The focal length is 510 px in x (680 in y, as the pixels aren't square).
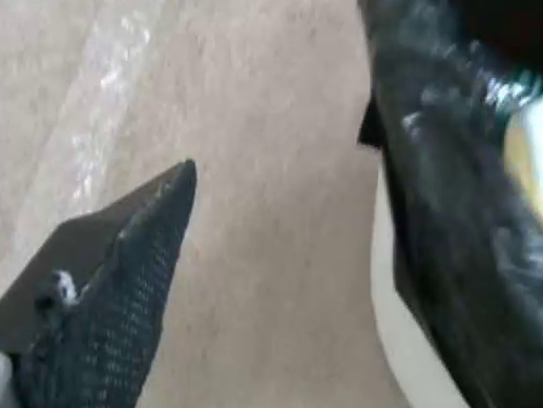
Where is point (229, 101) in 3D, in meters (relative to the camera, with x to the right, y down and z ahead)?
(-0.031, -0.059, 0.403)

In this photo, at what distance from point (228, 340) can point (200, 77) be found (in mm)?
154

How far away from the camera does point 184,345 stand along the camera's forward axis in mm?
363

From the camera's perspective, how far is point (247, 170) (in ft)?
1.274

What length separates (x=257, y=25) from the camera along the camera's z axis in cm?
41.8

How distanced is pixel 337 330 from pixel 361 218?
6.4 centimetres

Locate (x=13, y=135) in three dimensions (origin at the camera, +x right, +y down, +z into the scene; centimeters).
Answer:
(-18.8, -3.9, 41.1)

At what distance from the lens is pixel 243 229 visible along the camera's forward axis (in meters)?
0.378

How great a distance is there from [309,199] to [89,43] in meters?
0.197

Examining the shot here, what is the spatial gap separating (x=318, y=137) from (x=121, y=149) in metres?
0.147

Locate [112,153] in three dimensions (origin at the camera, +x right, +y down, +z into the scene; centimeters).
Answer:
(-11.5, -2.8, 40.1)

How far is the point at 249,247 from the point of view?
1.227 ft

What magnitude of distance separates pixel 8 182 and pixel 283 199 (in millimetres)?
198

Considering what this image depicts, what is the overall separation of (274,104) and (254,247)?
0.086 m

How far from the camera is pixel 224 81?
407 millimetres

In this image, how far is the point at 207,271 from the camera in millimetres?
372

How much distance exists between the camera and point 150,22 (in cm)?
42.5

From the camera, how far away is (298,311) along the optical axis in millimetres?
361
